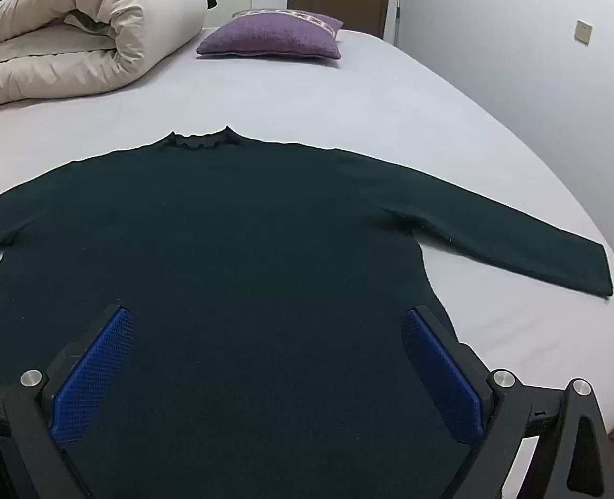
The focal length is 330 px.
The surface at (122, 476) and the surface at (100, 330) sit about 5.5 inches from each other.
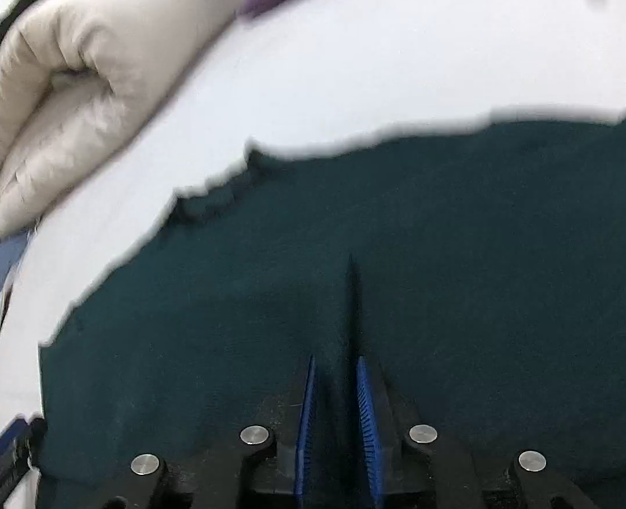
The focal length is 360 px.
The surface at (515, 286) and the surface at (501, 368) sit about 1.3 inches from each other.
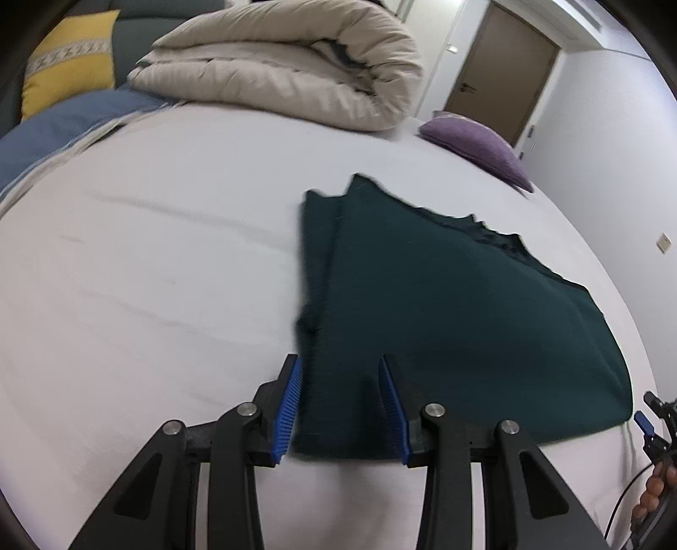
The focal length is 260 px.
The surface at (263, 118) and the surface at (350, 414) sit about 22.8 inches from each other.
